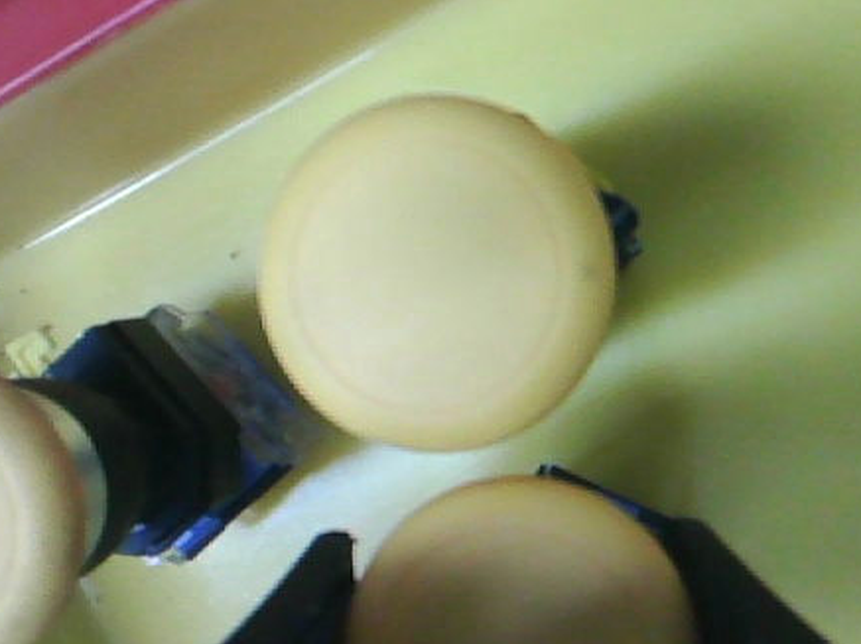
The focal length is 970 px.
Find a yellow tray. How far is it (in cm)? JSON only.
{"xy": [860, 99], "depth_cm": 17.0}
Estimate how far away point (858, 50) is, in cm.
16.9
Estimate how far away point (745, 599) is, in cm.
9.3
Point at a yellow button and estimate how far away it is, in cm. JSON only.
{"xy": [436, 280], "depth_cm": 10.3}
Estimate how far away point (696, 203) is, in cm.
17.5
